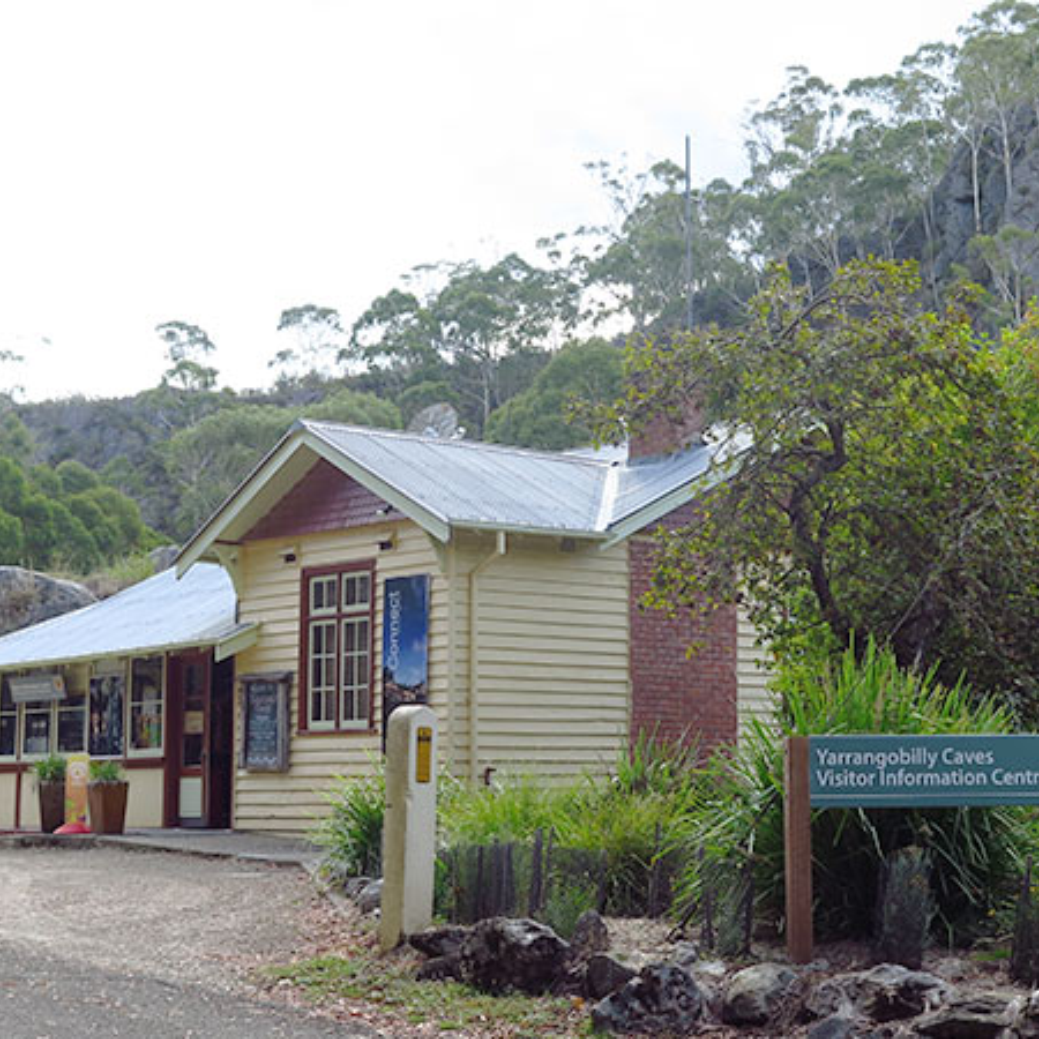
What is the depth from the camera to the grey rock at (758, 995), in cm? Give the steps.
Opposite edges: (719, 992), (796, 992)
Actual size across the line of sight: about 35.0 cm
Apparent size = 796 - 719 = 77 px
Focal length: about 1710 px
Distance from the camera = focal length * actual size / apparent size = 1710 * 35.0 / 77 = 777.3 cm
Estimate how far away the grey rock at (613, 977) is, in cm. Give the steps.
Opposite edges: (580, 975), (636, 975)
Actual size across the line of sight: about 27.6 cm
Apparent size = 636 - 580 = 56 px
Distance from the camera = focal length * actual size / apparent size = 1710 * 27.6 / 56 = 842.8 cm
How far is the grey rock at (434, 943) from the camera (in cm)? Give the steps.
Opposite edges: (407, 943), (467, 936)
Actual size across the line of sight: about 34.0 cm
Apparent size = sqrt((467 - 407)^2 + (943 - 936)^2) = 60 px
Distance from the camera = focal length * actual size / apparent size = 1710 * 34.0 / 60 = 969.0 cm
